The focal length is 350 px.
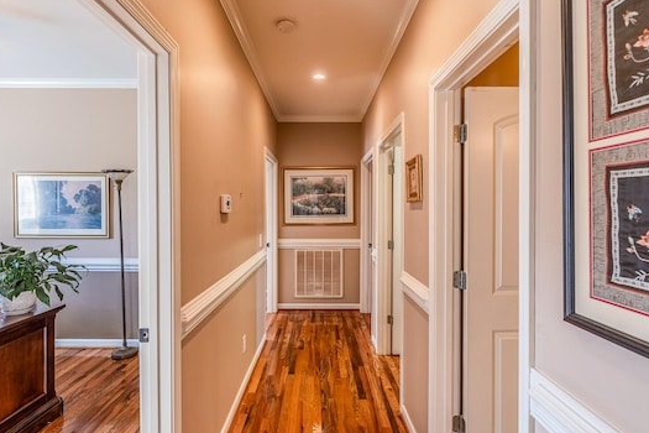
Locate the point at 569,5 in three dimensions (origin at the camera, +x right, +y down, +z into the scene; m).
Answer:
(0.54, -0.46, 0.79)

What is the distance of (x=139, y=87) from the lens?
1.33 m

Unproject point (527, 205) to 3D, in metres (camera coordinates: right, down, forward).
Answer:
(0.54, -0.03, 0.96)

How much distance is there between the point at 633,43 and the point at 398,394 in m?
2.60

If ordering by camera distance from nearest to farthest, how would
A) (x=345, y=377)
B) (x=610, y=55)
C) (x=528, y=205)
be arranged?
1. (x=610, y=55)
2. (x=528, y=205)
3. (x=345, y=377)

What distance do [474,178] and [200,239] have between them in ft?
4.29

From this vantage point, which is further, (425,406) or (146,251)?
(425,406)

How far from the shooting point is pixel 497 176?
5.29 feet

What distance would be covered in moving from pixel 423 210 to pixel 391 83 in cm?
135

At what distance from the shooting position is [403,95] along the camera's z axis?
92.5 inches

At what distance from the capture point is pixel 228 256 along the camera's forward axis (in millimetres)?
2218

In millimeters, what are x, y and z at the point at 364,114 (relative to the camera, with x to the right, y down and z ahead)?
(494, -1280, 4447)

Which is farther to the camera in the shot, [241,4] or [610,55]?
[241,4]

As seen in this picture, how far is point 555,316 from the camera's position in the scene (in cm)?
86

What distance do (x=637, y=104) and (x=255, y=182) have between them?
2.81 metres

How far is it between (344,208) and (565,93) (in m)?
4.04

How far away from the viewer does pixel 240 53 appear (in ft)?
8.33

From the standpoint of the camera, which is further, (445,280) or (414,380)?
(414,380)

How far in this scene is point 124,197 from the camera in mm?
3550

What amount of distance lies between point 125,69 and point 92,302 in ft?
7.63

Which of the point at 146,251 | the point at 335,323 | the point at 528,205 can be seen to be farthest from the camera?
the point at 335,323

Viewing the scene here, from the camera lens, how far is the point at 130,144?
3.53 meters

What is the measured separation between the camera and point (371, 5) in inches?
84.4
